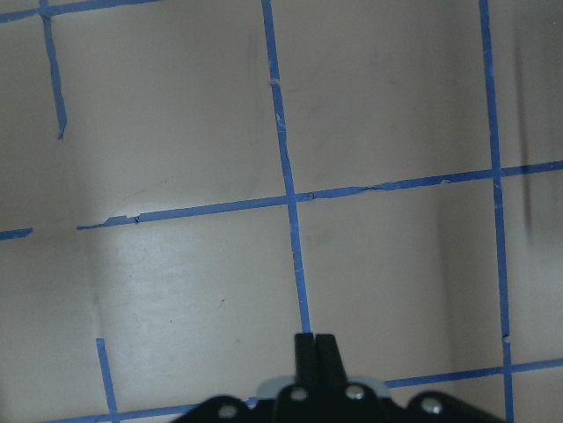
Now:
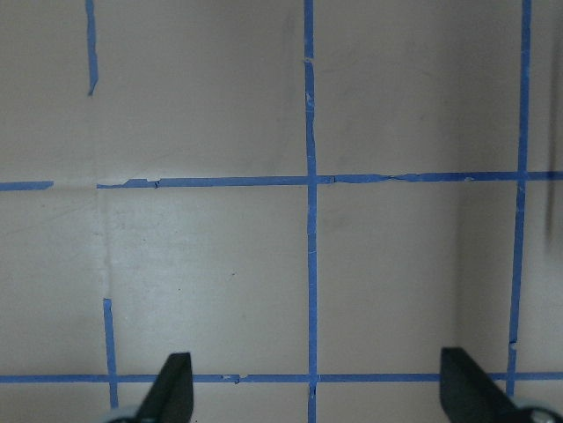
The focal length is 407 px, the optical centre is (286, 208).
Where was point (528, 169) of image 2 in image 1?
[502, 166]
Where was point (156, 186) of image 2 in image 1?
[136, 221]
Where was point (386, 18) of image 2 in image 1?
[347, 32]
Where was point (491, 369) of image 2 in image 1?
[487, 365]
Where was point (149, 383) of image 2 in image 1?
[151, 417]
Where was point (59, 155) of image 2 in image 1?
[36, 201]
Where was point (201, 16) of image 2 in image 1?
[163, 48]
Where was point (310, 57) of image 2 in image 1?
[276, 78]
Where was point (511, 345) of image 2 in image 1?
[504, 339]
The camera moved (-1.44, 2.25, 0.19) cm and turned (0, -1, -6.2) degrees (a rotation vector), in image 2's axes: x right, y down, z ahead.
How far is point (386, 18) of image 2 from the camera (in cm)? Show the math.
In image 1: (347, 32)
Lens distortion: small
With the camera's turn undone = (347, 32) rotated by (0, 1, 6.2) degrees = (373, 39)
Shift in y = 39 - 18 = 21 px
Pixels from centre = 39 - 208 = -169 px
Depth = (focal length * move down - pixels from centre * move ahead) / shift = (407 * 2.25 - (-169) * 0.19) / 21 = (915.75 - (-32.11)) / 21 = 947.86 / 21 = 45.1 cm
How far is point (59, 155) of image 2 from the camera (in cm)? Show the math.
In image 1: (36, 201)
Lens distortion: small
With the camera's turn undone = (36, 201) rotated by (0, 1, 6.2) degrees = (48, 175)
Shift in y = 175 - 155 = 20 px
Pixels from centre = 175 - 208 = -33 px
Depth = (focal length * move down - pixels from centre * move ahead) / shift = (407 * 2.25 - (-33) * 0.19) / 20 = (915.75 - (-6.27)) / 20 = 922.02 / 20 = 46.1 cm
